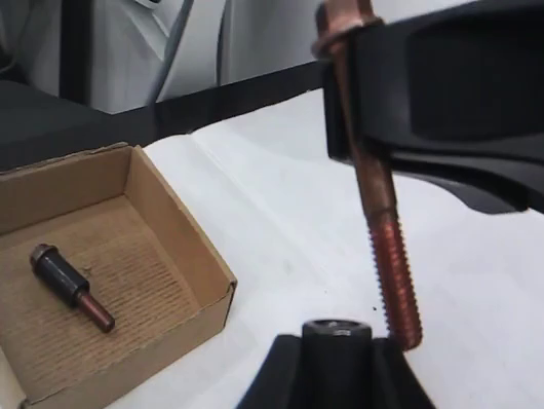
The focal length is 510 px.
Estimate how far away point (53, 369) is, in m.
0.315
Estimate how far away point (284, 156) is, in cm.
56.6
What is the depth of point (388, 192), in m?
0.130
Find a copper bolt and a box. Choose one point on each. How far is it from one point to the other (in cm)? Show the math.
Copper bolt: at (341, 17), depth ≈ 12.7 cm
Box: at (101, 205), depth ≈ 42.4 cm
Offset across the image ≈ 19.6 cm
Depth offset = 42.4 − 12.7 = 29.7 cm
Total distance = √(offset across the image² + depth offset²) = √(19.6² + 29.7²) = 35.6 cm
